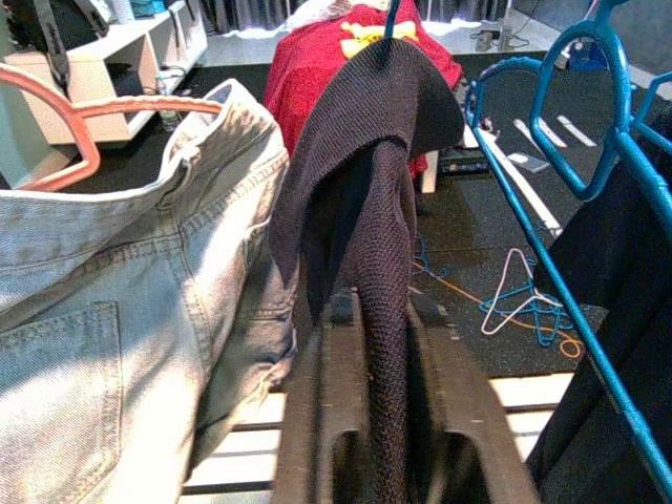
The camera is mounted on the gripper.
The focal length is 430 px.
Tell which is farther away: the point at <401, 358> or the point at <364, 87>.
point at <364, 87>
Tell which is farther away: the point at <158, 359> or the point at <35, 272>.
point at <158, 359>
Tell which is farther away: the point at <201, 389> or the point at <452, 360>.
point at <201, 389>
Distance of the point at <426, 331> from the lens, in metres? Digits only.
0.081
